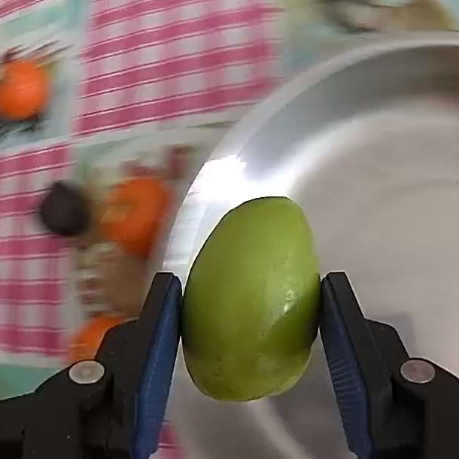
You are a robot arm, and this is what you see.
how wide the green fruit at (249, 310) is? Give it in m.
0.033 metres

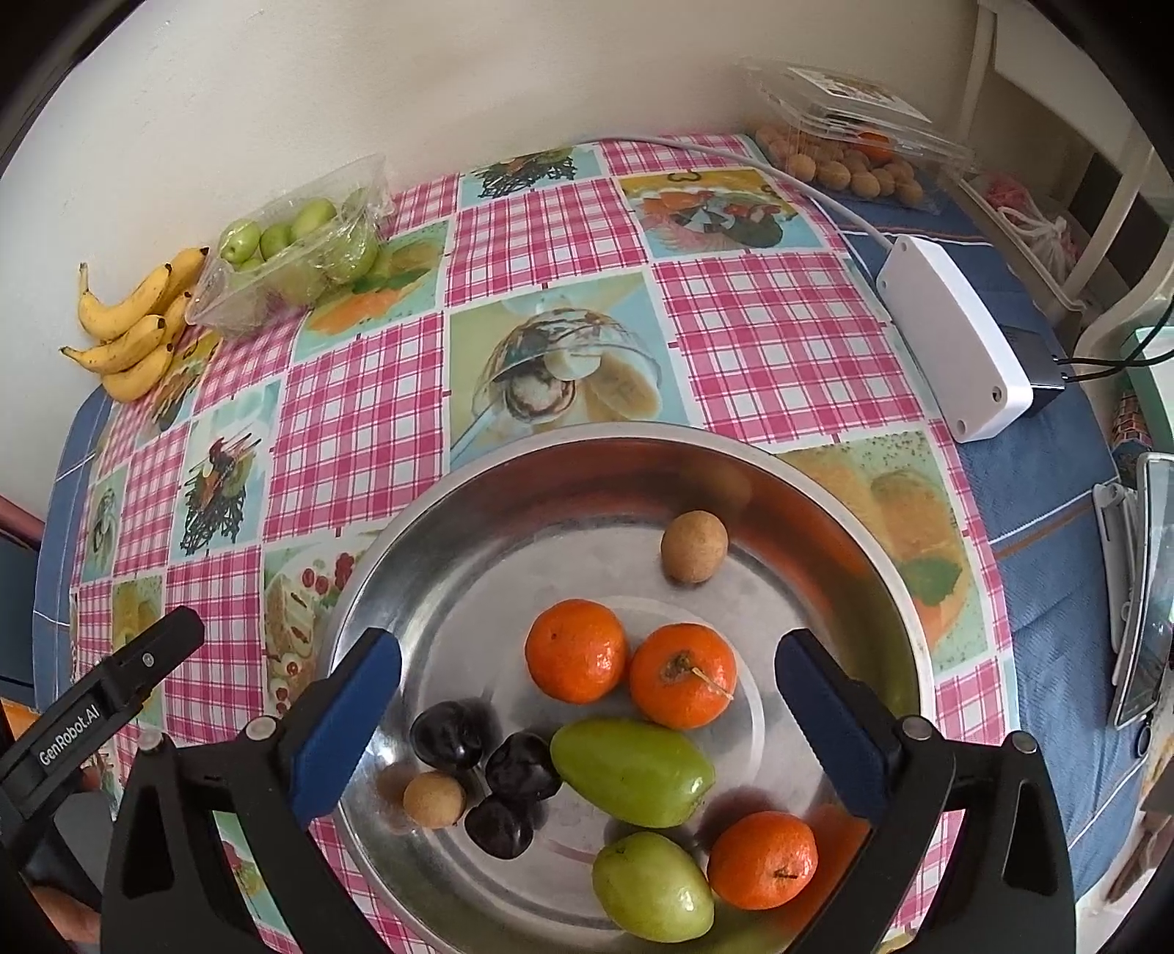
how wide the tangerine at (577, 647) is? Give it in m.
0.034 metres

